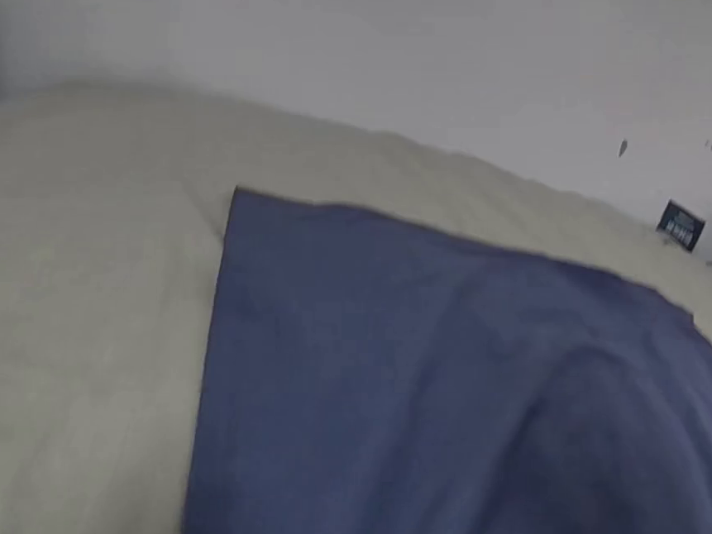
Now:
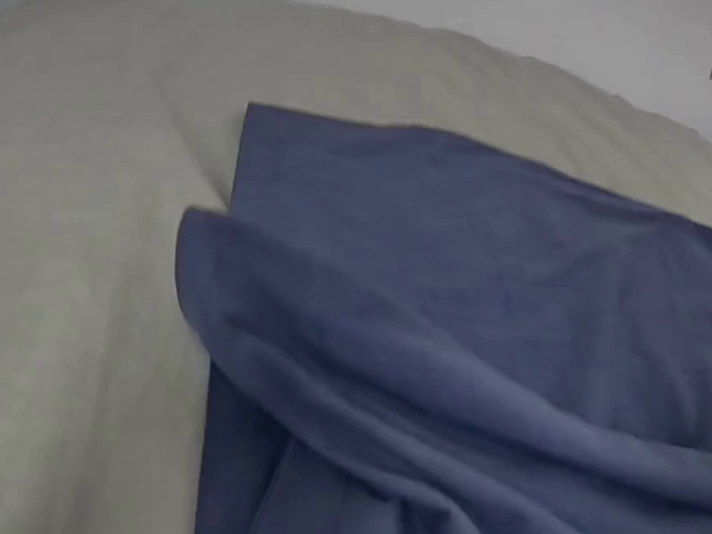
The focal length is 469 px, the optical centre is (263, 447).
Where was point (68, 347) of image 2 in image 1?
[157, 300]
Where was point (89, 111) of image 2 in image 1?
[141, 183]
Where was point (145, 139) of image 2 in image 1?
[183, 205]
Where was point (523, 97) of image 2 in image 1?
[442, 185]
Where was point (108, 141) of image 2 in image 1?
[159, 204]
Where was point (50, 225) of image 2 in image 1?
[133, 245]
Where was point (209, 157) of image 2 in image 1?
[225, 219]
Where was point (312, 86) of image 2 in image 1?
[286, 179]
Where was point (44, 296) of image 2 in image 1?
[138, 278]
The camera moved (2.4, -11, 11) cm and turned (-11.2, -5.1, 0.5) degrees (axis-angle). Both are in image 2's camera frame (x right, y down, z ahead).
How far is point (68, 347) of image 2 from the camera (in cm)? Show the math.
Match in image 1: (157, 300)
Lens distortion: too large to triangulate
Depth by eye ~ 14.9 cm
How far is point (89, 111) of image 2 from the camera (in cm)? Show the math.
Match in image 1: (141, 183)
Lens distortion: too large to triangulate
Depth by eye ~ 23.4 cm
